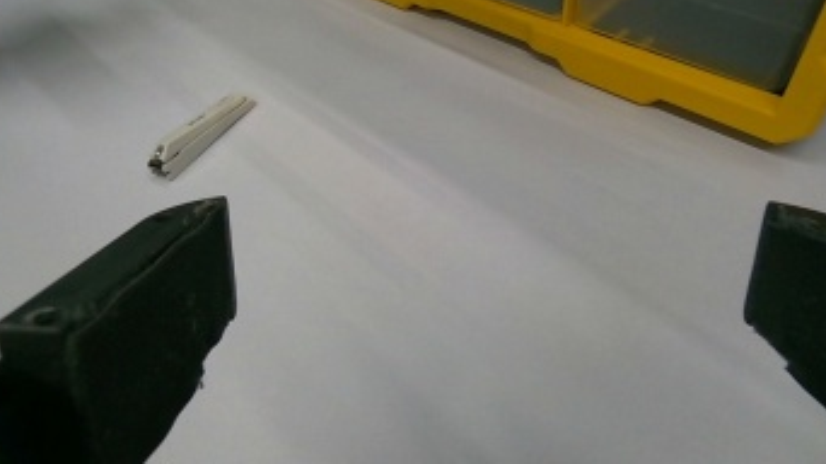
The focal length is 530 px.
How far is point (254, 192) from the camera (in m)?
0.266
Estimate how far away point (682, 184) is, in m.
0.242
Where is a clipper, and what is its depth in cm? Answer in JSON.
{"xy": [196, 136], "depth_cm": 28.7}
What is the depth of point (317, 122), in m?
0.303
